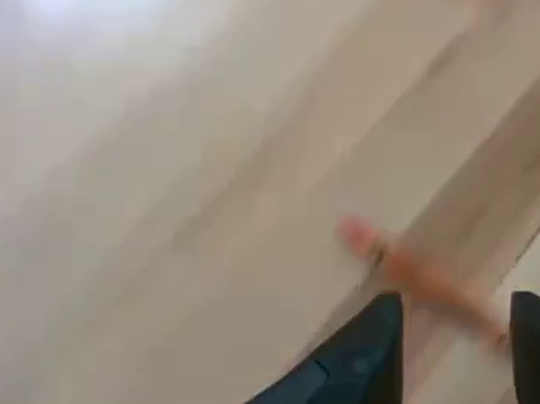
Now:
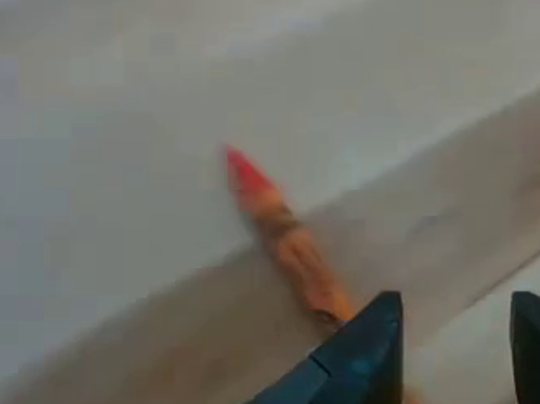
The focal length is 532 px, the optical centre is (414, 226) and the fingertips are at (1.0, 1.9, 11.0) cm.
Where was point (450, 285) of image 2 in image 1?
[499, 250]
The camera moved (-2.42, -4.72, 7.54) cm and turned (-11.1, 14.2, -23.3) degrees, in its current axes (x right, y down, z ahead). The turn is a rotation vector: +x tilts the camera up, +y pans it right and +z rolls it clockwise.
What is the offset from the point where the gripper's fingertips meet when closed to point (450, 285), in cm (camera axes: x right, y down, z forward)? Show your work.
Same point in image 1: (499, 250)
Lens distortion: small
With the camera's turn undone = (499, 250) rotated by (11.1, -14.2, 23.3) degrees = (374, 154)
Disparity in y = 154 - 285 = -131 px
Pixels from centre = 154 - 226 = -72 px
Depth = (focal length * move down - pixels from centre * move ahead) / disparity = (532 * (-4.72) - (-72) * 7.54) / (-131) = (-2511.04 - (-542.88)) / (-131) = -1968.16 / (-131) = 15.0 cm
Right of the camera = (x - centre x) * depth / focal length = (450 - 414) * 15.0 / 532 = 1.0 cm
Down from the camera = (y - centre y) * depth / focal length = (285 - 226) * 15.0 / 532 = 1.7 cm
From the fingertips = (right, down, depth) - fingertips = (1.0, 1.7, 15.0) - (1.0, 1.9, 11.0) = (0.0, -0.2, 4.0) cm
Would closing now pinch that exact spot? no
